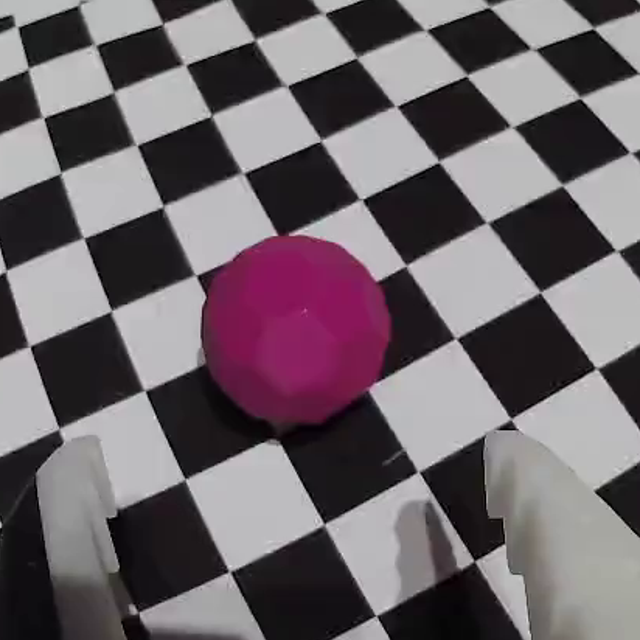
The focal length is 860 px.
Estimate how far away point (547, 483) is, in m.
0.101
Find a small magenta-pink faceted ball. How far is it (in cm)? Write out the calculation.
Pixel: (297, 323)
Opposite edges: (228, 394), (360, 263)
Size in the image = √((360 − 228)² + (394 − 263)²) = 186 px
Real size ≈ 3.2 cm
Depth = focal length × real size / size in the image = 860 × 3.2 / 186 = 14.8 cm
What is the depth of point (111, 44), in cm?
20.8
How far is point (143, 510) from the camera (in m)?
0.151
